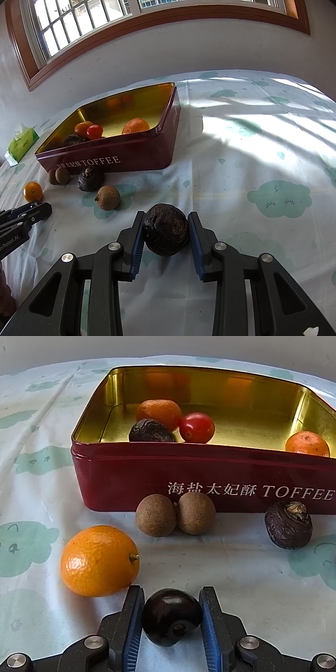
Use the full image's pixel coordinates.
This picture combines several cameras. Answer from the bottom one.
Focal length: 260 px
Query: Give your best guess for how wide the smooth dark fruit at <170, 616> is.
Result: 27 mm
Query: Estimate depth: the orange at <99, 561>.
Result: 107 mm
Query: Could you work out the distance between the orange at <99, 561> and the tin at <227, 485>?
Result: 90 mm
